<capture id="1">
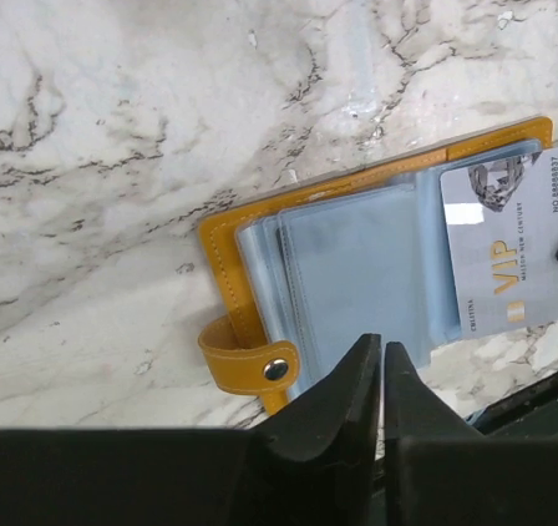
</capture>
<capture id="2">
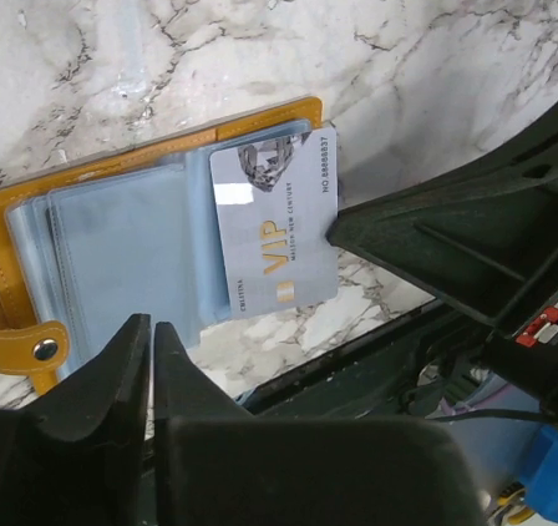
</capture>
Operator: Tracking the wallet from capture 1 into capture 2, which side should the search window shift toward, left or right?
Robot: Left.
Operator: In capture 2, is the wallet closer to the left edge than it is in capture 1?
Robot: Yes.
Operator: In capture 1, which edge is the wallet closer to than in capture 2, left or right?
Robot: Right.
